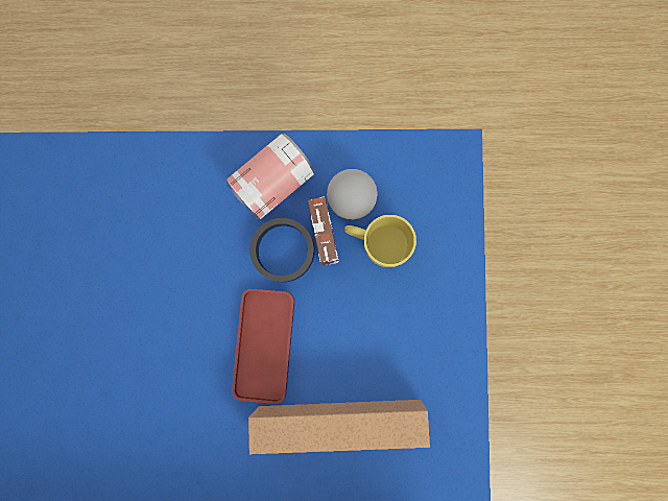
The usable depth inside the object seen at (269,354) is 1.1 cm.
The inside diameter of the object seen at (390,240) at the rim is 6.5 cm.
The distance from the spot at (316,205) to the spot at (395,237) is 13.3 cm.
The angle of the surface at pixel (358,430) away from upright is 90°.
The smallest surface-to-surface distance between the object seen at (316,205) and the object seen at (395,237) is 1.7 cm.
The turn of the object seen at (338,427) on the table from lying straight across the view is 3°.
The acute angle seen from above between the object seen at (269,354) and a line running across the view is 85°.
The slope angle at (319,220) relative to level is 0°.
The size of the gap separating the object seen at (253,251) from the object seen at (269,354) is 1.4 cm.
